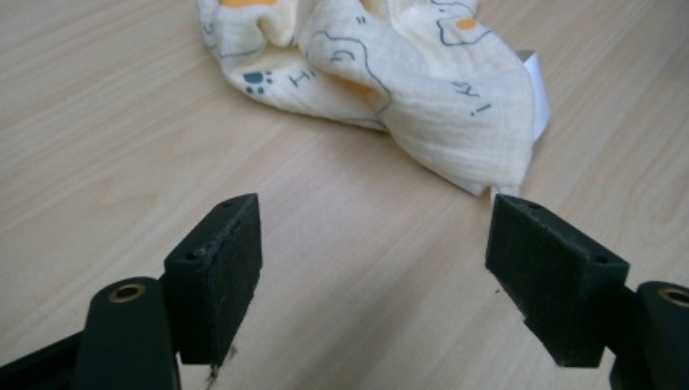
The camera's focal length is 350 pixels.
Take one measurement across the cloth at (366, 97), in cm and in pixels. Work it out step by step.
Real size ~ 12.6 cm
Opposite edges: (254, 97), (532, 97)
Size in the image = 532 - 254 = 278 px
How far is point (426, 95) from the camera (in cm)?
13.9
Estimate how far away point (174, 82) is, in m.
0.186
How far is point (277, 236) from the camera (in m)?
0.148
